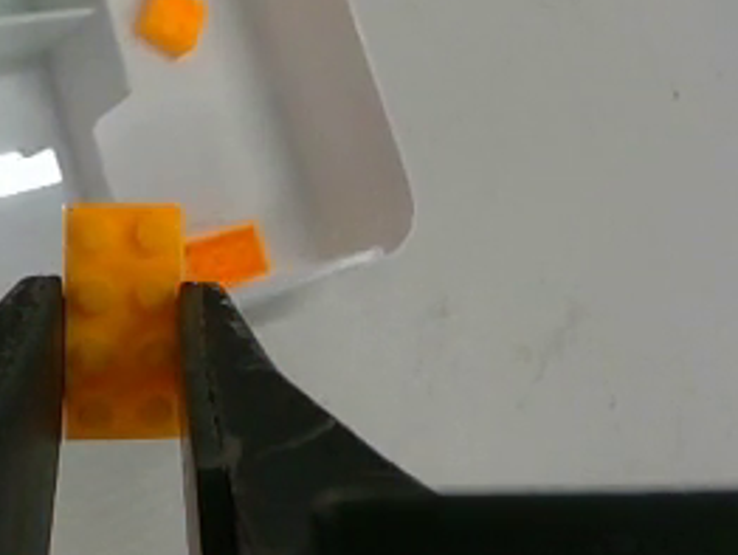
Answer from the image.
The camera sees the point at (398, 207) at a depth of thirty-two centimetres.
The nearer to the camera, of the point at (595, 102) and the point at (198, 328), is the point at (198, 328).
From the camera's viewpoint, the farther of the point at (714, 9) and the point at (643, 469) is the point at (714, 9).
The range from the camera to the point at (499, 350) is thirty-nine centimetres.
